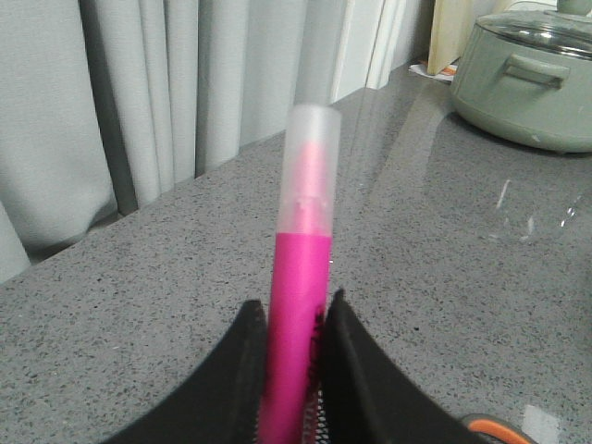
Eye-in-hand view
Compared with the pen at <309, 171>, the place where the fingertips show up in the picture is lower.
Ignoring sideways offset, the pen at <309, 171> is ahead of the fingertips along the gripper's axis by 1.4 centimetres.
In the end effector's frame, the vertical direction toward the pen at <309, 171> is up.
